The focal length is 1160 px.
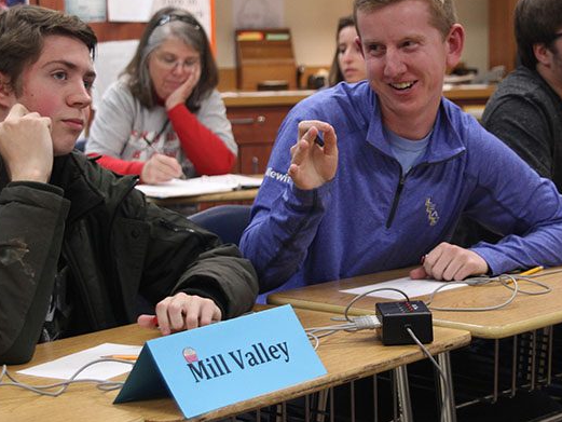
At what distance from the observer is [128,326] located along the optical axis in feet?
5.90

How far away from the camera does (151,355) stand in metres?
1.33

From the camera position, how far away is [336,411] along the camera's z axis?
2010 millimetres

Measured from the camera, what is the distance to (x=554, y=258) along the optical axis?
2.20 meters

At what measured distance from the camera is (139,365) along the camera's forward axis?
1.34 m

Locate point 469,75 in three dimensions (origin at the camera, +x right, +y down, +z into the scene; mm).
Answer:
(1004, -724, 6109)

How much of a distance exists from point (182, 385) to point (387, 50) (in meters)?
0.99

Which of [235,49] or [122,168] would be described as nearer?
[122,168]

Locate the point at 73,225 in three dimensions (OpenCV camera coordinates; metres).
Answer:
(-0.33, 0.02, 1.85)

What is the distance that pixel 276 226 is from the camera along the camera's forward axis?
1.97 m

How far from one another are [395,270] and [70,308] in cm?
64

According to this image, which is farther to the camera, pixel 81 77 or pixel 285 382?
pixel 81 77

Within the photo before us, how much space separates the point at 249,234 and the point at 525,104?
0.81 meters

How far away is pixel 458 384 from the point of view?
2.05 m

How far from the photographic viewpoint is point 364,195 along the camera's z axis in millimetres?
2165

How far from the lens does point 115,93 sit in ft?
13.0

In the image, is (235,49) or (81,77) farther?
(235,49)

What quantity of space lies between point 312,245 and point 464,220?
440 mm

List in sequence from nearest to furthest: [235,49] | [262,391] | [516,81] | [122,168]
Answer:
1. [262,391]
2. [516,81]
3. [122,168]
4. [235,49]

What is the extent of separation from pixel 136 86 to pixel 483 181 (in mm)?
1931

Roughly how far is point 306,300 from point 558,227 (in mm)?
598

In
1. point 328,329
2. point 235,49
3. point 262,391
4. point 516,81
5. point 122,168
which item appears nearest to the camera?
point 262,391

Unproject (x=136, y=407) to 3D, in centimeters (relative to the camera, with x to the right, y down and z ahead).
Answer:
(-17, 23, 136)
